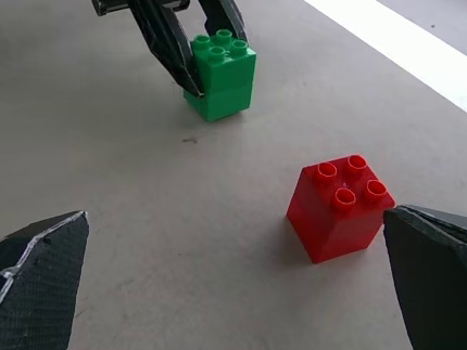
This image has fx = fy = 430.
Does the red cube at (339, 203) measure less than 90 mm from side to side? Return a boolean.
True
